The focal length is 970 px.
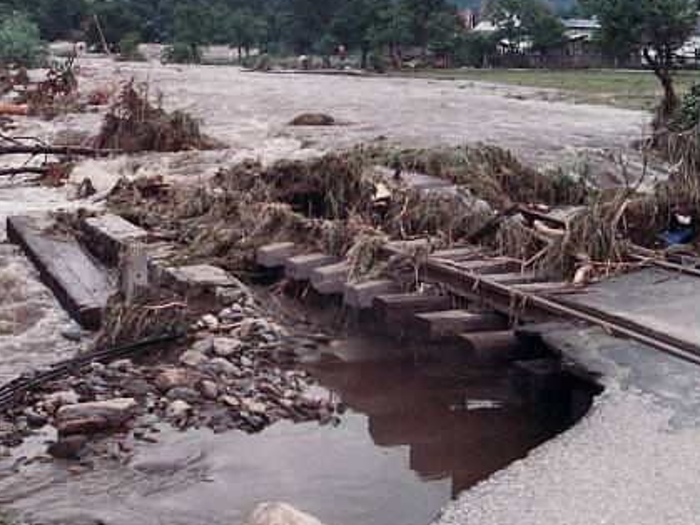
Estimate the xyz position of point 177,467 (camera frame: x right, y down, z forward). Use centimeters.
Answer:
(-88, 103, 500)

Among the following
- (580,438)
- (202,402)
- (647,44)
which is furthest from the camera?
(647,44)

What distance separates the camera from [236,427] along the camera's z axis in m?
5.54

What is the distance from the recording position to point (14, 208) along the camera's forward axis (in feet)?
41.8

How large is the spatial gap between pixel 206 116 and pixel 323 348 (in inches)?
770

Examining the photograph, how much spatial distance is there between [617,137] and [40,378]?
18.2 meters

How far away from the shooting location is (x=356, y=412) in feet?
19.3

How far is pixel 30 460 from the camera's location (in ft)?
16.6

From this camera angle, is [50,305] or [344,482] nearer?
[344,482]

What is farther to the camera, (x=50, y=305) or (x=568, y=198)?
(x=568, y=198)

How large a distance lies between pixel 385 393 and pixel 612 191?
3303mm

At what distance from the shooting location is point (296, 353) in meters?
6.84

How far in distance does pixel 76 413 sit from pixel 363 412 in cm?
166

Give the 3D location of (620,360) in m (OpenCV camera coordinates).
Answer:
(1.48, 0.53, 5.50)

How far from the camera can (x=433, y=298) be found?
6920 millimetres

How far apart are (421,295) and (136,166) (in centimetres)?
904

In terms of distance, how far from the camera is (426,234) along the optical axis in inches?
322

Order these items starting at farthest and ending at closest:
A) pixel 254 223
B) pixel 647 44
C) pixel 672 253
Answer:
pixel 647 44 > pixel 254 223 > pixel 672 253

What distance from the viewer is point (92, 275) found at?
8.44 m

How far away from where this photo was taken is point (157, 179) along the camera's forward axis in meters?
12.1

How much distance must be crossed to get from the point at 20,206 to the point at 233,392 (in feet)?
26.4

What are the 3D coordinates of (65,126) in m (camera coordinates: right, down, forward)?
(-6.35, -3.03, 21.29)

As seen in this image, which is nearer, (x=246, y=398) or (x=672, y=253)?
(x=246, y=398)
